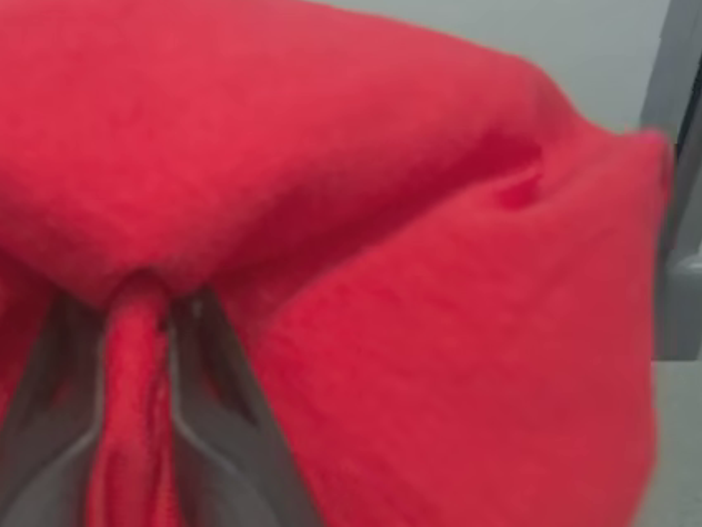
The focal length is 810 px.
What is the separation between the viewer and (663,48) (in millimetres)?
564

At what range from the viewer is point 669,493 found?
0.31 meters

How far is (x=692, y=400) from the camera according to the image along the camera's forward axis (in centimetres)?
36.2

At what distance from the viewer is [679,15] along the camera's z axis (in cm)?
55.3
